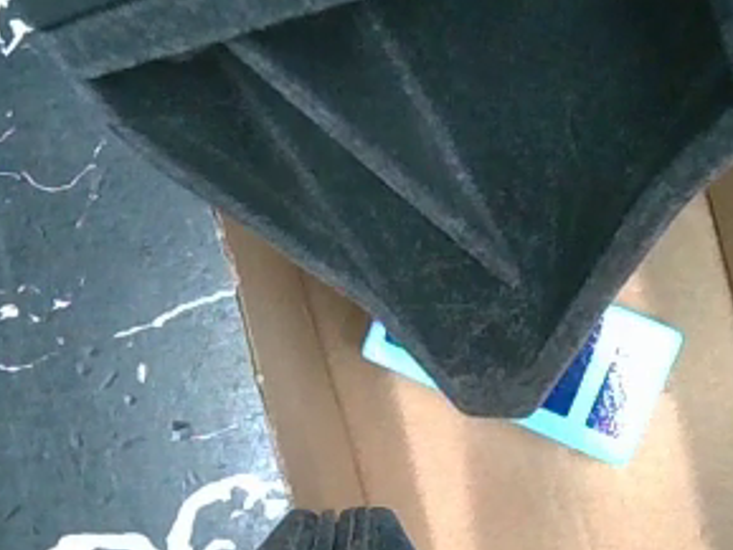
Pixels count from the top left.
Query: Range to the spot at x=161, y=224?
Result: The spot at x=161, y=224 sits about 23.1 cm away.
Query: What distance separates the spot at x=237, y=434 from the camera?
Result: The spot at x=237, y=434 sits about 22.4 cm away.
Query: does the spot at x=467, y=528 exceed 30 cm in distance from the camera
Return a boolean.
Result: False
Query: Tell me the distance between the camera and the spot at x=440, y=447.
Result: 21.3 cm, roughly.
Query: The spot at x=635, y=406 — depth?
Result: Close to 19.3 cm.
Query: Of the spot at x=508, y=404 and the spot at x=630, y=138, is the latter farther from the camera? Return a boolean.
Result: False
Query: Tell me the distance between the spot at x=440, y=447 and the spot at x=635, y=406.
Result: Roughly 4.4 cm in a straight line.
